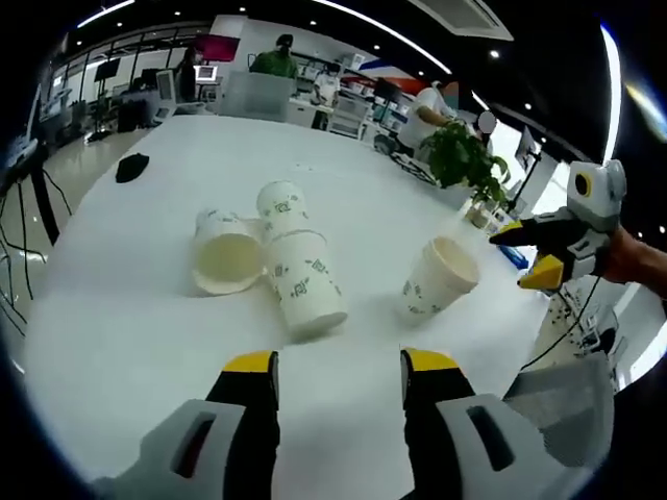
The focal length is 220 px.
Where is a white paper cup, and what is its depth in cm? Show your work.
Pixel: (281, 200)
Edge pixels: (259, 215), (305, 203)
Size in pixels = sqrt((305 - 259)^2 + (215 - 203)^2) = 48 px
Physical size: about 5.9 cm
Depth = focal length * physical size / size in pixels = 220 * 5.9 / 48 = 27.0 cm
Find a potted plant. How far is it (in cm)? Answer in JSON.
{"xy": [460, 160], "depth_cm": 63.3}
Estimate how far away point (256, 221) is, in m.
0.308
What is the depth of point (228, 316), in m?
0.191
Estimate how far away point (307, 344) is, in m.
0.201
